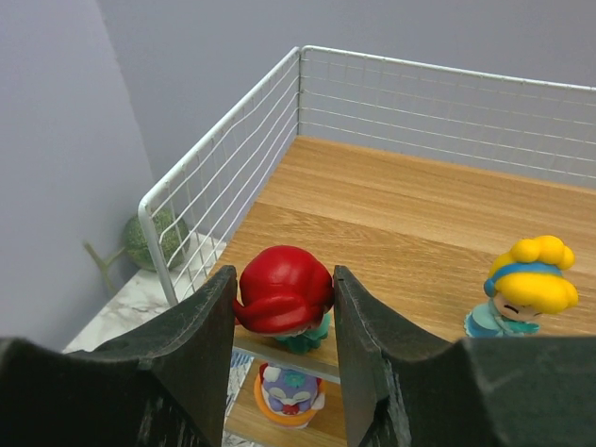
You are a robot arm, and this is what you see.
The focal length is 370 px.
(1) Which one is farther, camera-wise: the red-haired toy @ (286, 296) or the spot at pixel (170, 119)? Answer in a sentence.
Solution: The spot at pixel (170, 119) is the more distant one.
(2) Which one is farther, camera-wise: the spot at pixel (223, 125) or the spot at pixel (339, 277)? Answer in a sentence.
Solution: The spot at pixel (223, 125) is the more distant one.
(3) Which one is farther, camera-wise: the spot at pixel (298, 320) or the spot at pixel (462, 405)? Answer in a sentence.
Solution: The spot at pixel (298, 320) is the more distant one.
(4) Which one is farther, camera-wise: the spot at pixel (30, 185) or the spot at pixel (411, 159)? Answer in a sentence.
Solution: The spot at pixel (30, 185) is the more distant one.
